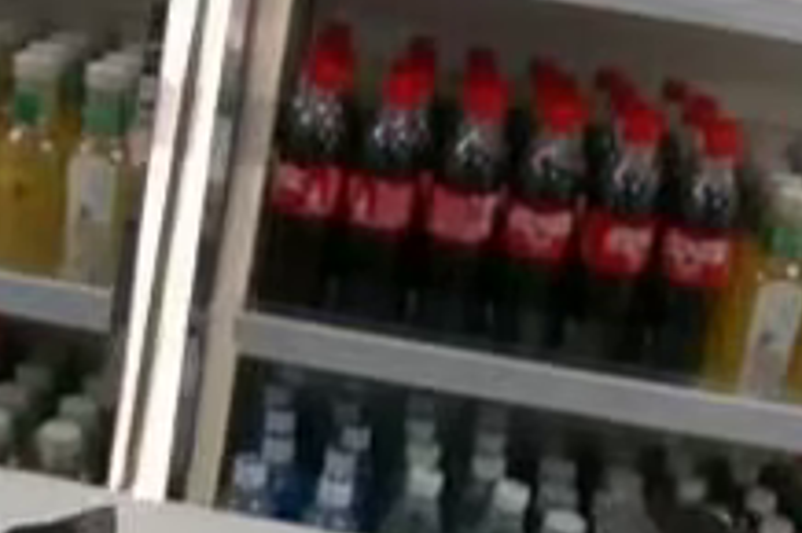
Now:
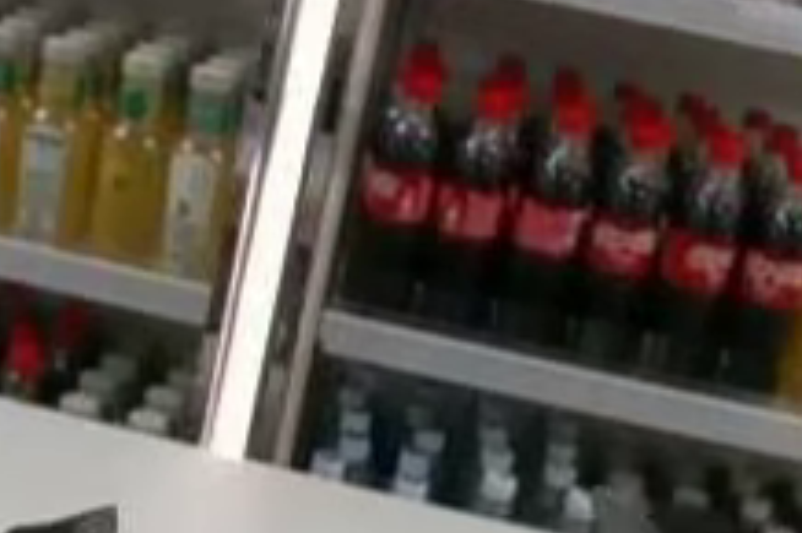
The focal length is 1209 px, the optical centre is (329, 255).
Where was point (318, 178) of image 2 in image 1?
[219, 174]
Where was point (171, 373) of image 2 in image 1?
[86, 380]
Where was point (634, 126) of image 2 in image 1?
[548, 106]
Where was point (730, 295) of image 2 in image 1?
[651, 275]
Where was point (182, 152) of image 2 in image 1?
[80, 154]
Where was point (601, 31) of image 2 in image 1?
[515, 8]
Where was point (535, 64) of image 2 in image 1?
[446, 46]
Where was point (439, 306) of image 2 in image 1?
[355, 301]
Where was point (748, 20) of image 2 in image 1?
out of view
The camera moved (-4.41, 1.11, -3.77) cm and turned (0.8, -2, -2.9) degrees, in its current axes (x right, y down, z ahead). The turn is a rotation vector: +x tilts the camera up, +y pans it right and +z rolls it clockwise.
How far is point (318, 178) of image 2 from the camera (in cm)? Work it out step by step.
Match in image 1: (219, 174)
Lens distortion: small
Without the rotation = (219, 174) rotated by (-0.8, 2, 2.9) degrees = (265, 187)
Shift in x = 265 − 318 = -53 px
Pixels from centre = 265 − 329 = -64 px
Depth = (focal length × move right − pixels from centre × move ahead) ÷ shift = (1209 × (-4.41) − (-64) × (-3.77)) ÷ (-53) = (-5331.69 − 241.28) ÷ (-53) = -5572.97 ÷ (-53) = 105.2 cm
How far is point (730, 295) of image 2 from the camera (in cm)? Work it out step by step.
Match in image 1: (651, 275)
Lens distortion: small
Without the rotation = (651, 275) rotated by (-0.8, 2, 2.9) degrees = (695, 310)
Shift in x = 695 − 730 = -35 px
Pixels from centre = 695 − 329 = 366 px
Depth = (focal length × move right − pixels from centre × move ahead) ÷ shift = (1209 × (-4.41) − 366 × (-3.77)) ÷ (-35) = (-5331.69 − (-1379.82)) ÷ (-35) = -3951.87 ÷ (-35) = 112.9 cm
